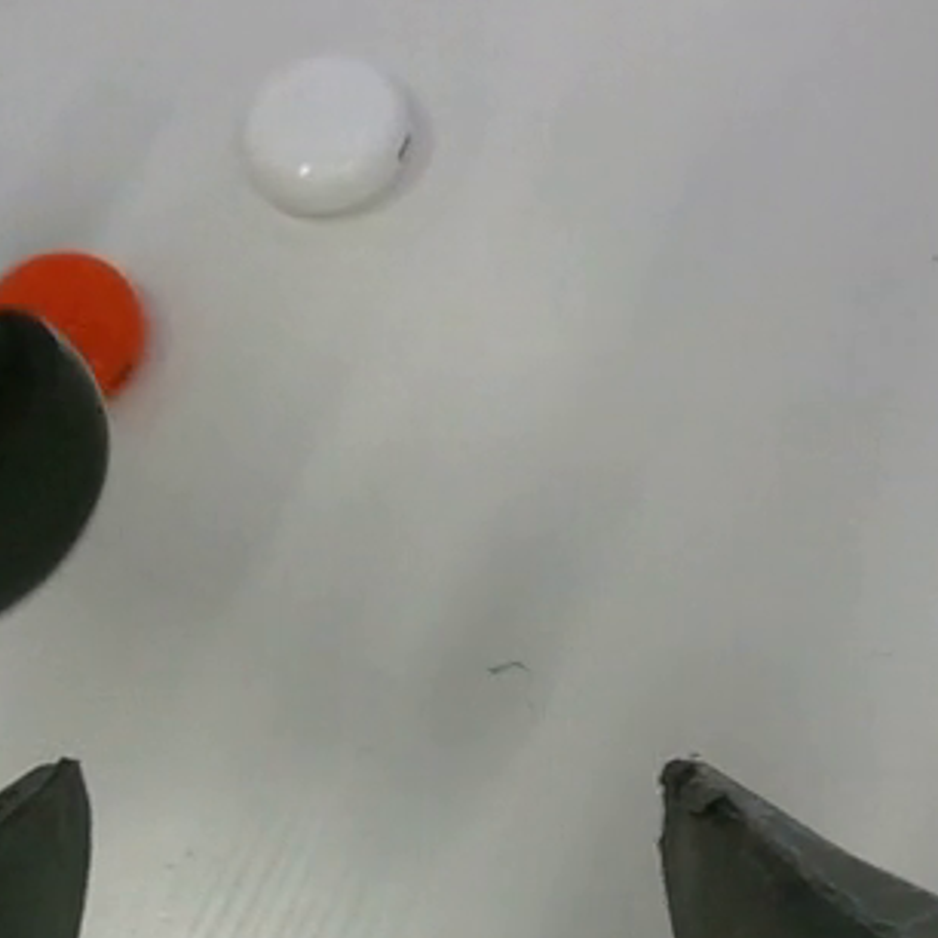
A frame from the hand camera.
teleop here, will the small white round disc at (329, 139) fit between the pads at 31mm open? True or false?
false
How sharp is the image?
The image is somewhat soft and blurry, with little fine detail.
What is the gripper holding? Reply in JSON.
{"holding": null}
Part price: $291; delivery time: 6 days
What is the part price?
$291
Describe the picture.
A glossy white round object and an orange-red disc, partly hidden by a dark rounded shape, sit on a pale surface, with dark gripper fingers at the bottom corners.
